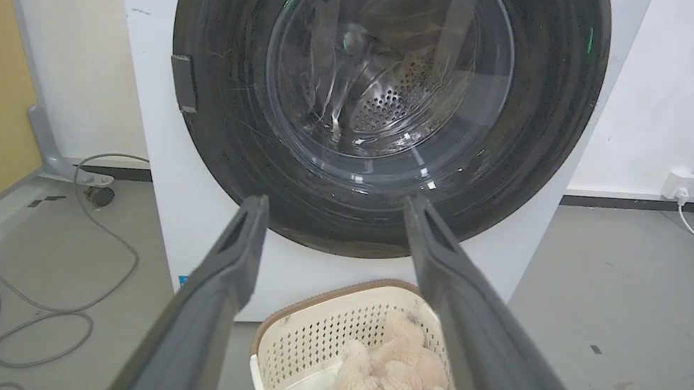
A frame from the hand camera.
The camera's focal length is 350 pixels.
Input: How much farther from the viewer is point (690, 250) than point (345, 209)?
Output: approx. 0.55 meters
Input: distance from point (345, 209) to point (402, 52)?
Output: approx. 0.23 meters
Input: In this picture, how far from the camera is point (385, 273)?
Output: approx. 0.60 meters
Input: closest to cam between point (177, 233) and point (68, 181)?
Output: point (177, 233)
Input: From the camera, how far is point (402, 52)?
Output: approx. 0.45 meters
Input: Camera-to-point (428, 8) range?
Output: approx. 0.41 meters
Input: Point (177, 233) to point (690, 250), how far?
Output: approx. 1.45 meters
